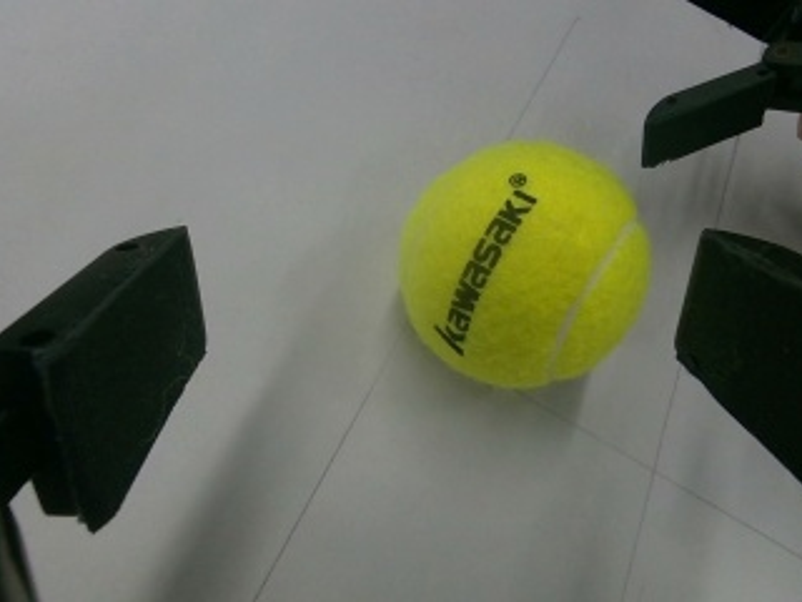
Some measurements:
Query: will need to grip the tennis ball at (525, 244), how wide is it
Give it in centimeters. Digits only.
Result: 6.2
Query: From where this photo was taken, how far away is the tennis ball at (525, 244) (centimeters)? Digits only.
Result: 12.2
